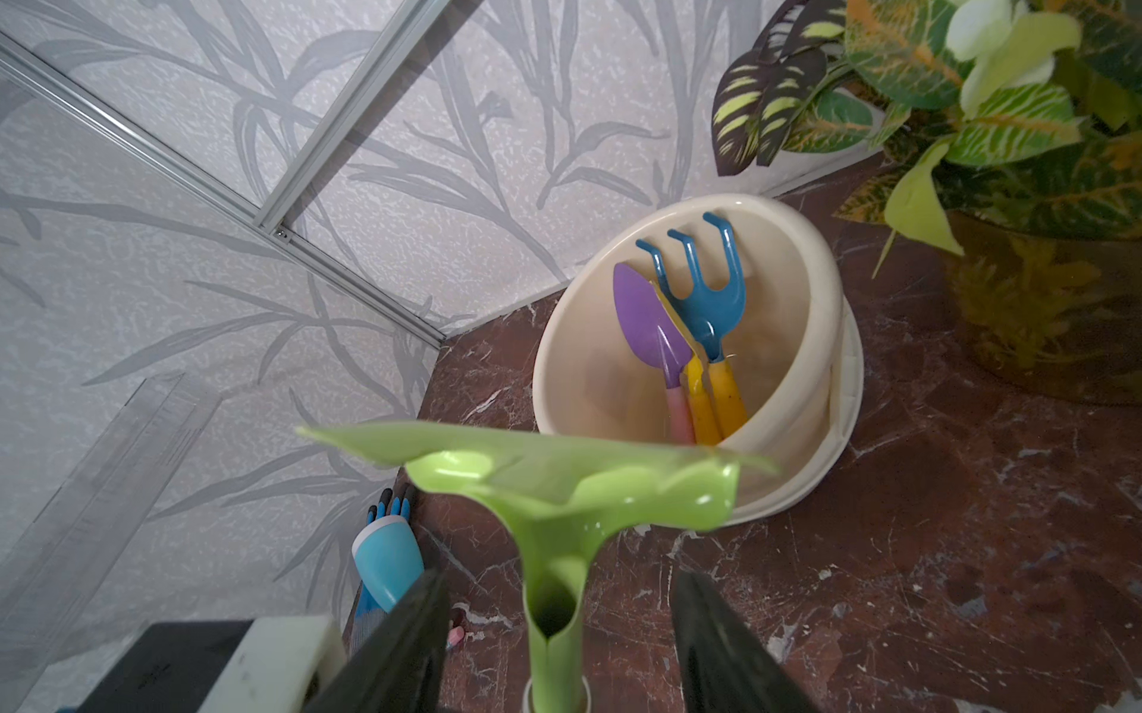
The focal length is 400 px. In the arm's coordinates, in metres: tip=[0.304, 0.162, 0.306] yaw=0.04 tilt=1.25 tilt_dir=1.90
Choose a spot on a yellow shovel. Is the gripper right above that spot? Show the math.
Yellow shovel: pixel (697, 396)
Where the gripper would land: (845, 666)
Error right in the picture: about -0.030 m
Error up in the picture: about 0.175 m
Picture right, in the arm's axes = (cos(yaw), sin(yaw)) = (cos(0.04), sin(0.04)) = (0.999, 0.040)
Picture up, in the arm's axes = (-sin(yaw), cos(yaw)) = (-0.040, 0.999)
Move = error right * picture right + error up * picture up = -0.030 * (0.999, 0.040) + 0.175 * (-0.040, 0.999) = (-0.037, 0.174) m
Goal = tip + move = (0.304, 0.162) + (-0.037, 0.174) = (0.267, 0.336) m
Length of the move = sqrt((-0.037)^2 + 0.174^2) = 0.178 m
Lined up (within 0.02 m)? 0.178 >= 0.02, so no
